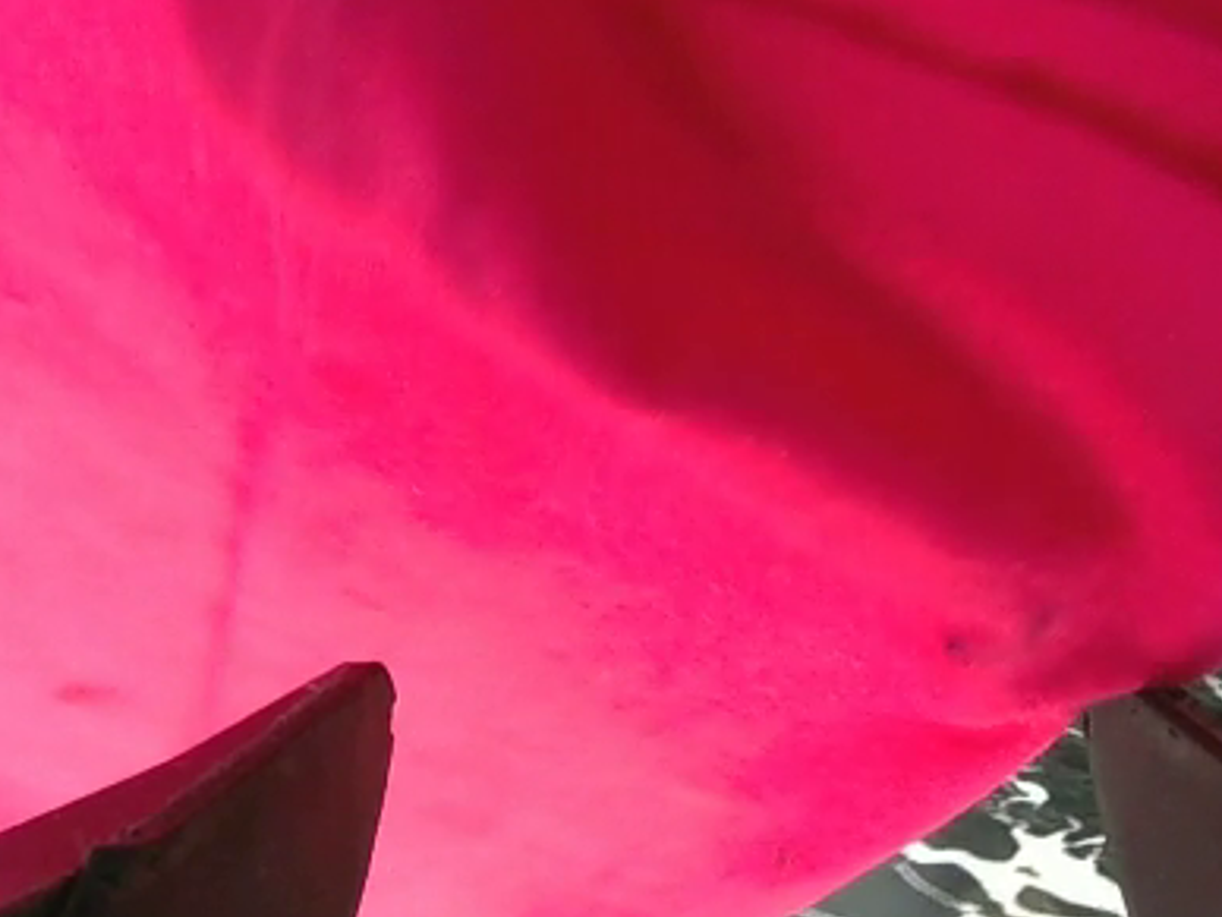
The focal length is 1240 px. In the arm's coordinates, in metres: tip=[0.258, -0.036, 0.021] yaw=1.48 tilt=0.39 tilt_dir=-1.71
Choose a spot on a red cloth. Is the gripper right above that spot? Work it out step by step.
Red cloth: at (785, 272)
Going straight down, the gripper lands at: (773, 614)
Gap right in the image ~ 0.001 m
Gap up in the image ~ 0.053 m
Image right, in the arm's axes = (cos(yaw), sin(yaw)) = (cos(1.48), sin(1.48)) = (0.091, 0.996)
Image up, in the arm's axes = (-sin(yaw), cos(yaw)) = (-0.996, 0.091)
Move = gap right * image right + gap up * image up = 0.001 * (0.091, 0.996) + 0.053 * (-0.996, 0.091) = (-0.053, 0.006) m
Goal = tip + move = (0.258, -0.036) + (-0.053, 0.006) = (0.205, -0.030) m
Distance to move = sqrt((-0.053)**2 + 0.006**2) = 0.053 m
Lined up (within 0.02 m)? 0.053 >= 0.02, so no
